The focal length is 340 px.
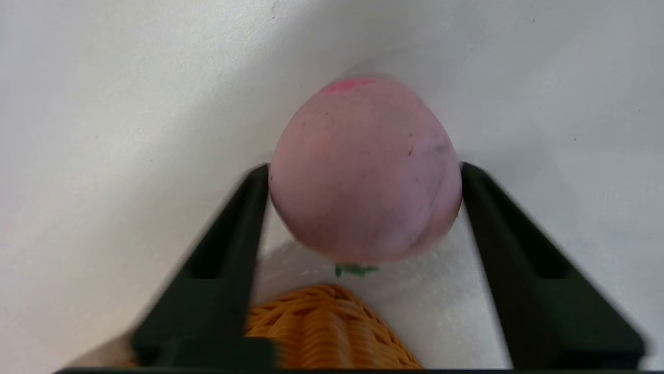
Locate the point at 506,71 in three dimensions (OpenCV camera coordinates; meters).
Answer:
(0.081, -0.055, 0.155)

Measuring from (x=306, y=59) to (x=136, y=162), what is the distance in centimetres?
10.5

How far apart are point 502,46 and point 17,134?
0.798ft

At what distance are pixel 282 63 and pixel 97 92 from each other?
0.304 feet

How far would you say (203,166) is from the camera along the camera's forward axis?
0.572 feet

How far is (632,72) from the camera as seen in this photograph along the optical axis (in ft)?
0.51

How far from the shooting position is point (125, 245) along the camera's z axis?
19.8 cm

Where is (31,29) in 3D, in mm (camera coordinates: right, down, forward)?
(-135, -72, 150)

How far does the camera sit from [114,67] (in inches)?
6.17

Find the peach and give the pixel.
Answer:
[366,171]

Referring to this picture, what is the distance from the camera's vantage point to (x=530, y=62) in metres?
0.15

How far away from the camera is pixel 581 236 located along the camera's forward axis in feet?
0.64

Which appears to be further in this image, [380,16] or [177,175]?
[177,175]

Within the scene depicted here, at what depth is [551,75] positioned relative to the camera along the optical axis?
0.512ft

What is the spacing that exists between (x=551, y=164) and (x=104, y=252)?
259 millimetres

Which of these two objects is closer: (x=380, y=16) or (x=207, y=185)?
(x=380, y=16)

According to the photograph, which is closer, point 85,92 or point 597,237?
point 85,92

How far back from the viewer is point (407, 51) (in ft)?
0.50
